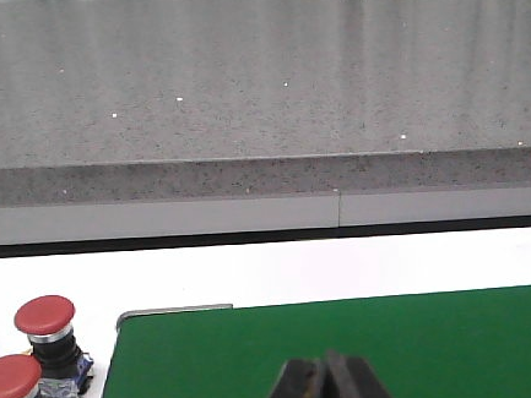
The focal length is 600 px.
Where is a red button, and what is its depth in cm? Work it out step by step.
Pixel: (48, 314)
Endpoints: (16, 315), (72, 315)
Size in the image = 72 - 16 = 56 px
Real size ~ 3.6 cm
Depth = focal length * real size / size in the image = 600 * 3.6 / 56 = 38.6 cm
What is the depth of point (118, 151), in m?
0.57
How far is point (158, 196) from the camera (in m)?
0.58
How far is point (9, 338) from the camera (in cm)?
50.1
